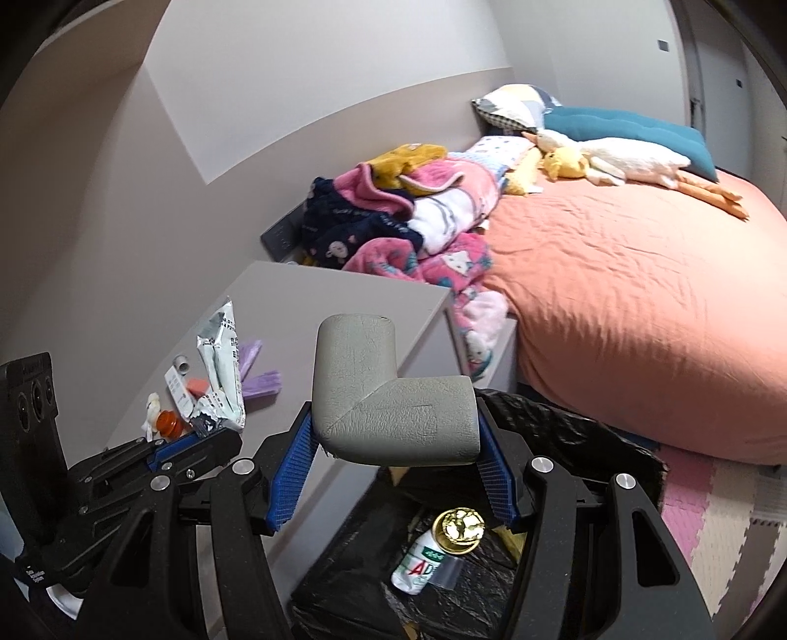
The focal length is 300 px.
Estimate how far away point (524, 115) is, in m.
1.188
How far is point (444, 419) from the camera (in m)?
0.094
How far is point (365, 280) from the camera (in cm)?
42.8
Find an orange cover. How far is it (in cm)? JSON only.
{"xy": [630, 296], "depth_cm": 57.8}
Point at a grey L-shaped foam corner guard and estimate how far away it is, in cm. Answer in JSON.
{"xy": [389, 394], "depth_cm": 10.2}
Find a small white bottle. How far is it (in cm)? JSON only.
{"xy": [423, 566], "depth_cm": 35.9}
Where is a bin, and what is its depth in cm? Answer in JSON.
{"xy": [566, 433], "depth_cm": 29.3}
